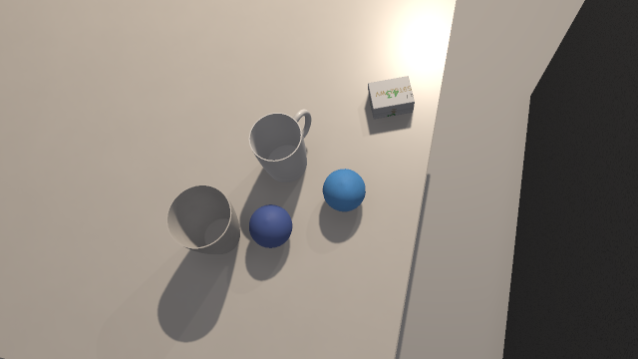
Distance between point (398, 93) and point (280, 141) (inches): 8.2 in
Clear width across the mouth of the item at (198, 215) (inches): 3.6 in
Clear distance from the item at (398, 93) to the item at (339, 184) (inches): 4.4 in
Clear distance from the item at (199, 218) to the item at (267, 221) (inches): 0.6 in
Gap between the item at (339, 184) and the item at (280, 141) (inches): 1.7 in
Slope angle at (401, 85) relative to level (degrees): 0 degrees
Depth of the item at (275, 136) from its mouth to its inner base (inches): 4.0 in
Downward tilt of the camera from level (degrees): 69 degrees
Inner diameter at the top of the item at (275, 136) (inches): 3.0 in
